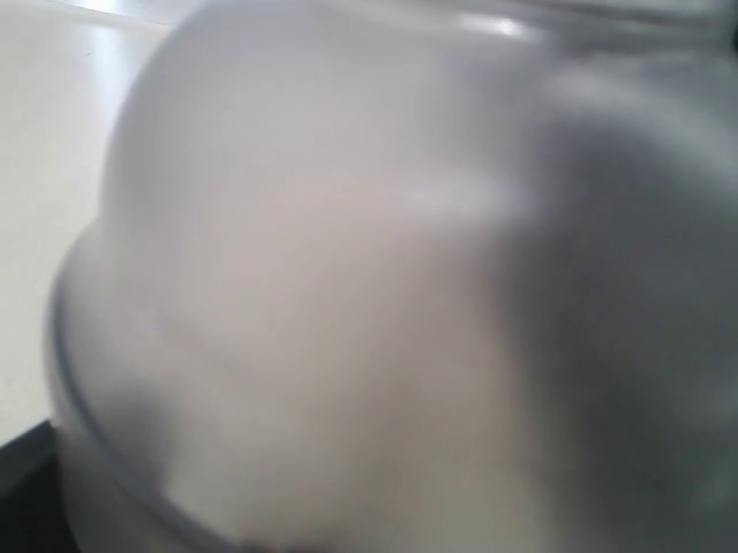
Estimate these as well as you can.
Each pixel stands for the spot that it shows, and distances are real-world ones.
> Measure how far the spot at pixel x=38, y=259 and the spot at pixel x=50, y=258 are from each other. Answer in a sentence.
I get 0.2 inches.
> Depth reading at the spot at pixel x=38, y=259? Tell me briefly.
Looks like 12.2 inches.
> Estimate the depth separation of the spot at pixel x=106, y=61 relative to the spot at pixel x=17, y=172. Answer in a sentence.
My estimate is 7.9 inches.
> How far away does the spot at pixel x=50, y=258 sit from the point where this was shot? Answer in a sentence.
It's 12.3 inches away.
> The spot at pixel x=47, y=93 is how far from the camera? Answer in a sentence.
I'd say 19.2 inches.
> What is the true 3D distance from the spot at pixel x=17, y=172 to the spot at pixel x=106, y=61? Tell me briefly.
~9.7 inches
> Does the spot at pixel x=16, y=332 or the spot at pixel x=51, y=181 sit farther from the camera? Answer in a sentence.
The spot at pixel x=51, y=181 is the farther one.
